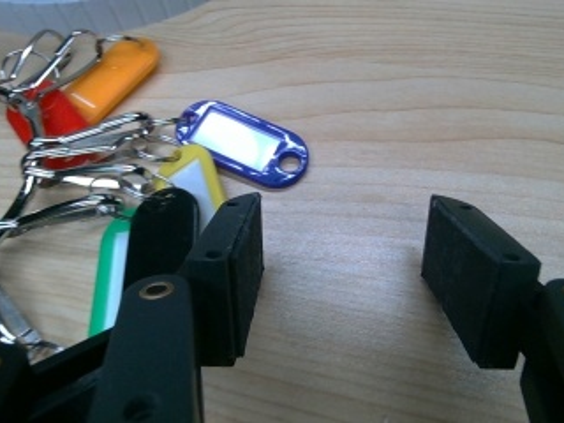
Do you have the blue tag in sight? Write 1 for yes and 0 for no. 1
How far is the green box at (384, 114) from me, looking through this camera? I can't spot any green box.
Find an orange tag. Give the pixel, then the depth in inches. (111, 74), 5.9 in
